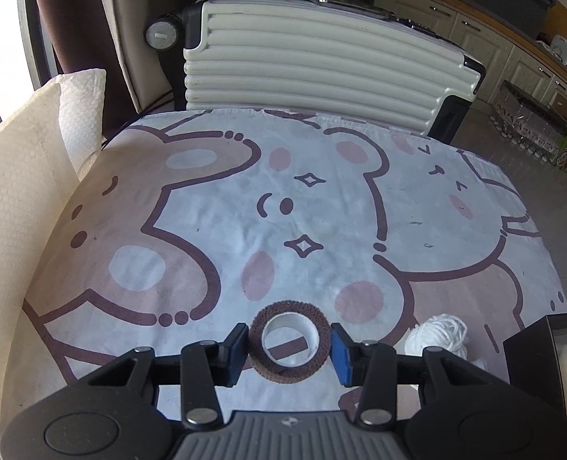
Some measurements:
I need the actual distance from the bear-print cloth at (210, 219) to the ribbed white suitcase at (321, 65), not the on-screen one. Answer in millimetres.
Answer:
About 287 mm.
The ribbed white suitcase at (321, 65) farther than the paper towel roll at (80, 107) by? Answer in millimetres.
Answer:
About 96 mm.
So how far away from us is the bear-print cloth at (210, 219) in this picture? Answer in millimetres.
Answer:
About 304 mm.
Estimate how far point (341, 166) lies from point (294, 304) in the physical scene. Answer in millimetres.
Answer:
About 278 mm.
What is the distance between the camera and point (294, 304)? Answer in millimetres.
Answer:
About 145 mm.
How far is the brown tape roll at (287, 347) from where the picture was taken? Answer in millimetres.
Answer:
About 225 mm.
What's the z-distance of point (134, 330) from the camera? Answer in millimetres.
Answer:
About 220 mm.
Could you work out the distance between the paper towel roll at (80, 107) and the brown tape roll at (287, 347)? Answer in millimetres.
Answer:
About 385 mm.
